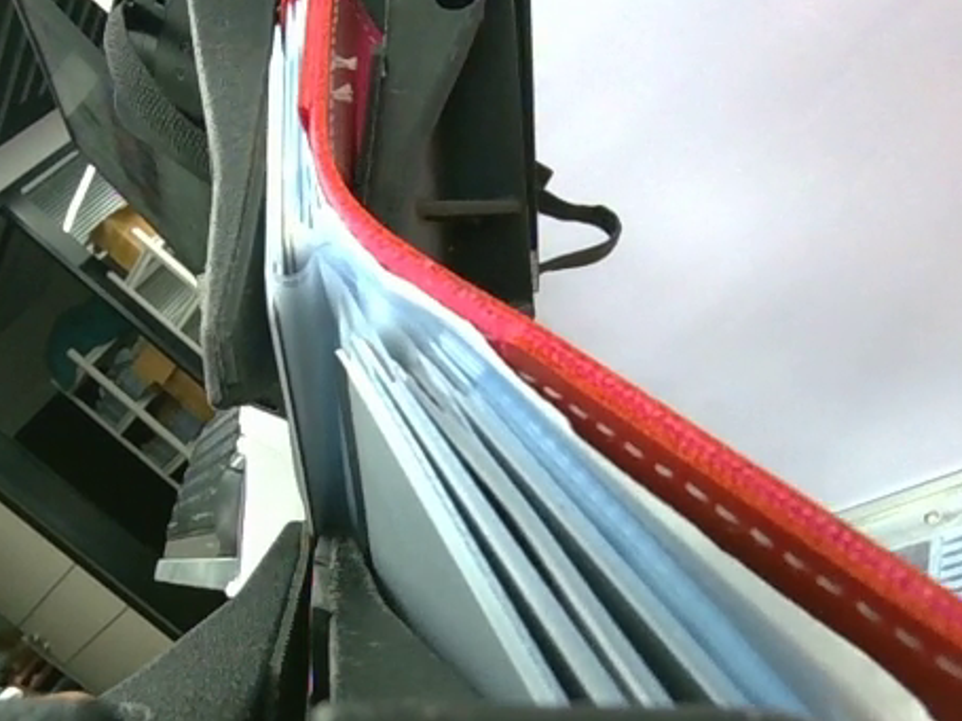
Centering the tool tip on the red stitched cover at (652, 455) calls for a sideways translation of 3.3 cm to the right.
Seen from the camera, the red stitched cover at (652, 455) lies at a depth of 8.2 cm.
